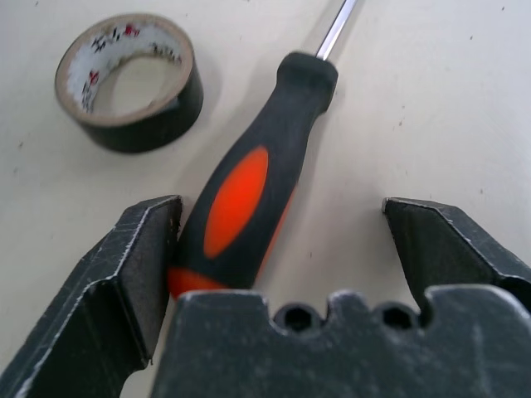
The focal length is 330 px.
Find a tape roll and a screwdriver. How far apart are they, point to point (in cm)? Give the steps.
Tape roll: pixel (122, 37), depth ≈ 12.1 cm
Screwdriver: pixel (229, 234), depth ≈ 8.6 cm
Gap in the image plane ≈ 8.2 cm
Depth gap = 12.1 − 8.6 = 3.5 cm
Distance = √(gap in the image plane² + depth gap²) = √(8.2² + 3.5²) = 8.9 cm
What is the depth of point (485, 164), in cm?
11.1
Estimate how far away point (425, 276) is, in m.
0.080
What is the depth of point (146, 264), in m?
0.069
